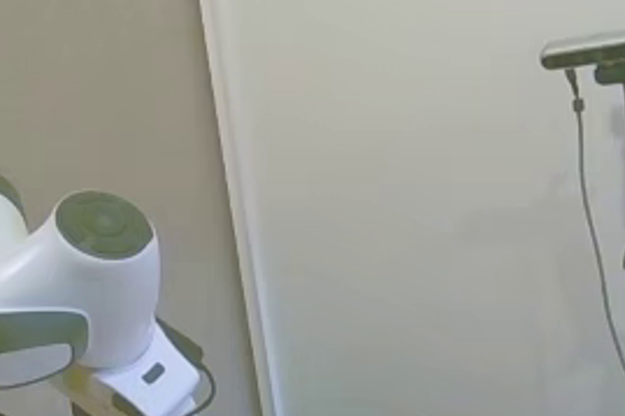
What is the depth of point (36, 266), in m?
0.638
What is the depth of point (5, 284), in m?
0.635
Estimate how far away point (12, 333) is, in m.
0.635
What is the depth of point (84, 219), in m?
0.647
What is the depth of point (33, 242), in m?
0.643
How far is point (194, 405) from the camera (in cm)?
79.2
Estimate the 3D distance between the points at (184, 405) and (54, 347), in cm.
15.9
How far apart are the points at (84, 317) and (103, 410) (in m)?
0.174
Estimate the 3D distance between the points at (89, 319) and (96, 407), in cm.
17.2
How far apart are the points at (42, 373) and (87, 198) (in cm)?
13.3
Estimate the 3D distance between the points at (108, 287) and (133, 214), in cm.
5.7
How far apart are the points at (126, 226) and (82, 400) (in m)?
0.235
